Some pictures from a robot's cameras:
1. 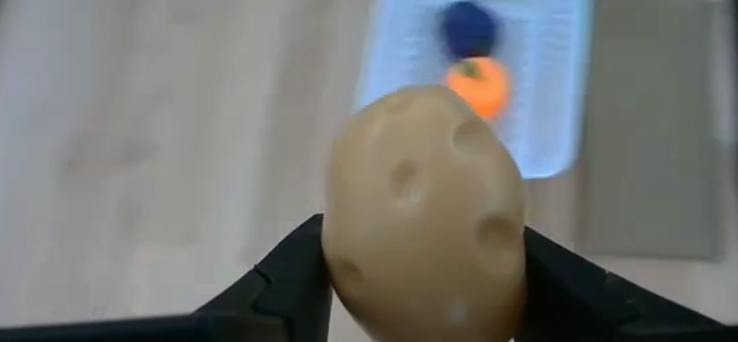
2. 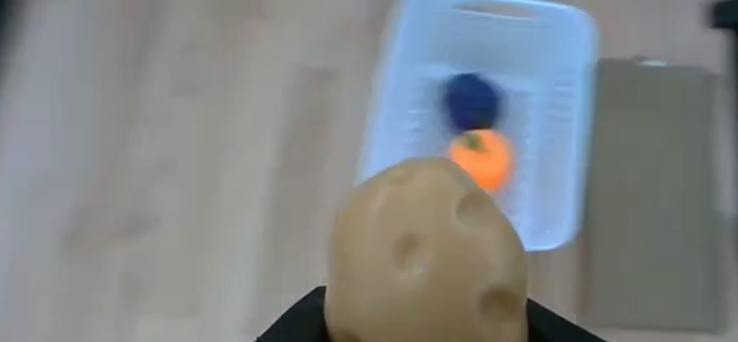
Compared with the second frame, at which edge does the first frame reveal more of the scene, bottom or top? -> bottom
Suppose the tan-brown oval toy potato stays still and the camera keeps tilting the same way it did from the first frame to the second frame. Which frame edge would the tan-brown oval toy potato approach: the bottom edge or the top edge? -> the bottom edge
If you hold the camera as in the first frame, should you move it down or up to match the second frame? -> up
